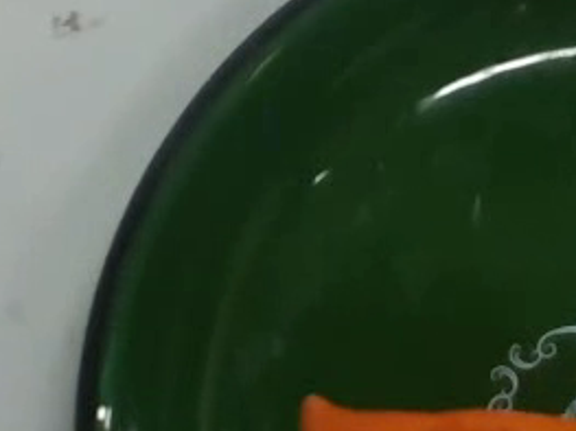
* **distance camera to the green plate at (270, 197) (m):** 0.272
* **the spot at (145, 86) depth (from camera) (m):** 0.303
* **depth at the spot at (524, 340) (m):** 0.272
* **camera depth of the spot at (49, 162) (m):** 0.299
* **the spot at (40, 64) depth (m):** 0.306
